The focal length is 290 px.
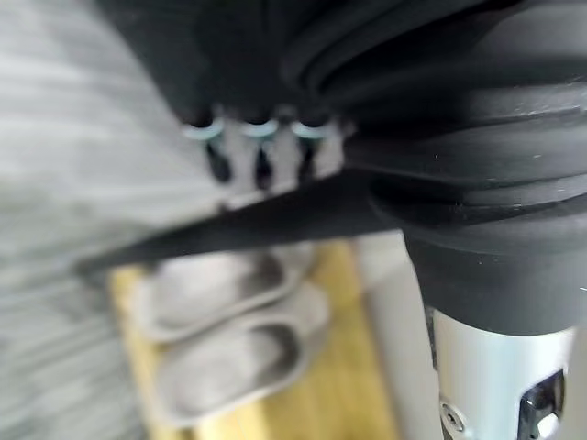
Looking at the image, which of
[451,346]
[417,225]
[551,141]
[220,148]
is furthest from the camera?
[220,148]

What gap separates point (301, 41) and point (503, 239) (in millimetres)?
61

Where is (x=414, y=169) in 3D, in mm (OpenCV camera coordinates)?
(25, -15, 64)

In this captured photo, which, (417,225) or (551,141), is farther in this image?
(417,225)

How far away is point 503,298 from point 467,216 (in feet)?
0.093

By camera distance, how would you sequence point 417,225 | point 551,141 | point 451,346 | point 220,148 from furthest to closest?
point 220,148
point 451,346
point 417,225
point 551,141

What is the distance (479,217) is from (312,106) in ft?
0.193

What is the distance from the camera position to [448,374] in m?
0.101

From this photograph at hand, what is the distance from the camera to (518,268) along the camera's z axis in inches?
2.75

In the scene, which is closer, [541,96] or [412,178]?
[541,96]

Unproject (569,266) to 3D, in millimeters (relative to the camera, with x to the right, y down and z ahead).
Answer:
(64, 7, 68)

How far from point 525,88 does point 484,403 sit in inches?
3.75

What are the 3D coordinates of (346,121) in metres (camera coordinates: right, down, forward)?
(0.012, -0.031, 0.077)

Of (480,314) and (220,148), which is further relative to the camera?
(220,148)

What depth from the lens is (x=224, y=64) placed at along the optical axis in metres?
0.089

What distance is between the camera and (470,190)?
64 mm

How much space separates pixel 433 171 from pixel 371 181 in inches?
1.08

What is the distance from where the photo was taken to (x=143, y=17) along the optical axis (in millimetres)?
69

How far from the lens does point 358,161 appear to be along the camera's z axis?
0.251 ft

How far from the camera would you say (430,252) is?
0.270ft

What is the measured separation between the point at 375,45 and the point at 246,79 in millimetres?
43

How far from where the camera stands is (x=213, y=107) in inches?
4.07

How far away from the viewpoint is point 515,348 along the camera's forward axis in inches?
3.24
